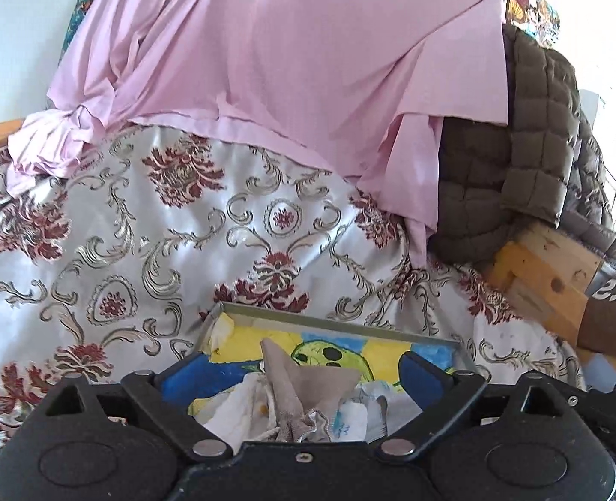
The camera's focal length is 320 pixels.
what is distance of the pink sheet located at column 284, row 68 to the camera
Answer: 793 millimeters
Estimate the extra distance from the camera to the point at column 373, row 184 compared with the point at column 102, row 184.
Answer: 285 millimeters
